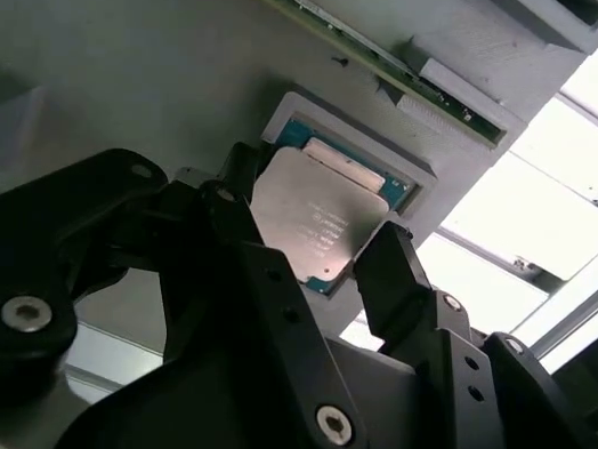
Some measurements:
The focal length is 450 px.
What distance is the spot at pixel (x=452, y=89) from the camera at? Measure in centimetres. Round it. That's 12 cm.
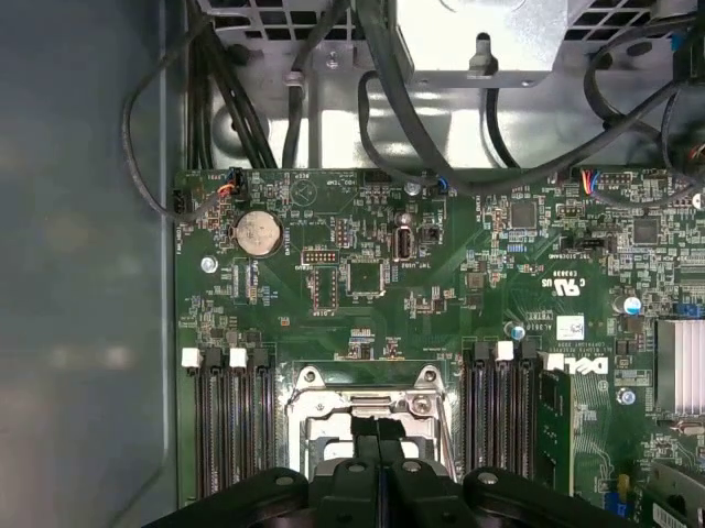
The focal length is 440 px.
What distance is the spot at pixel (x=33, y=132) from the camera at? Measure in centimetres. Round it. That's 12 cm.
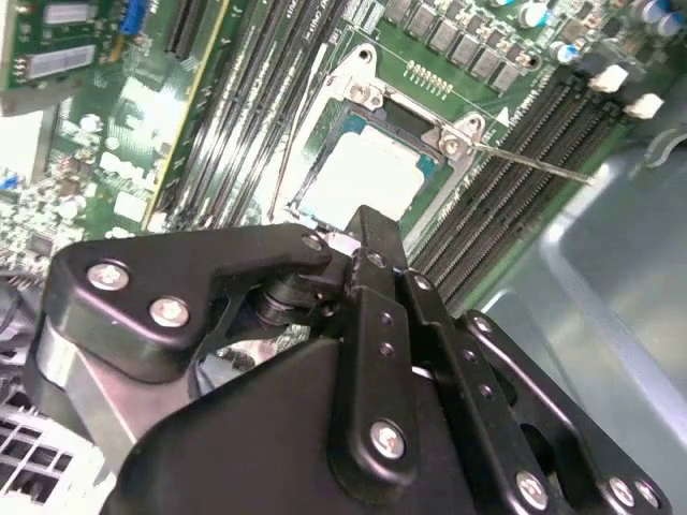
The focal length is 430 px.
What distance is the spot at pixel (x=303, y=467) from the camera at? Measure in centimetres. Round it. That's 6 cm.
